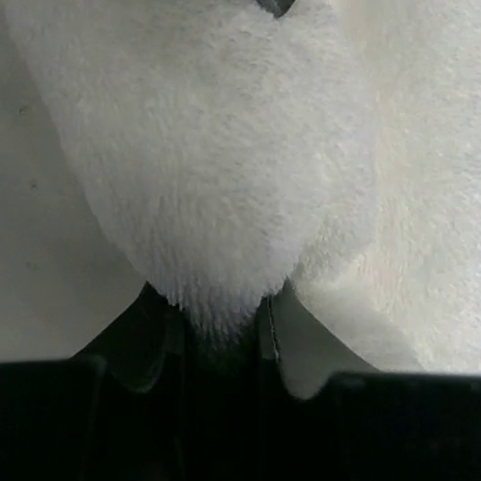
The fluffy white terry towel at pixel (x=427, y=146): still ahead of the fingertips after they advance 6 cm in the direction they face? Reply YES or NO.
NO.

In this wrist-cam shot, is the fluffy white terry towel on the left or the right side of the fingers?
Right.

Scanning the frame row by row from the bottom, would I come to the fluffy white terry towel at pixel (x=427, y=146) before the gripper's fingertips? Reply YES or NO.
NO.

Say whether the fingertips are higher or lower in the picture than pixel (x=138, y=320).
Higher.

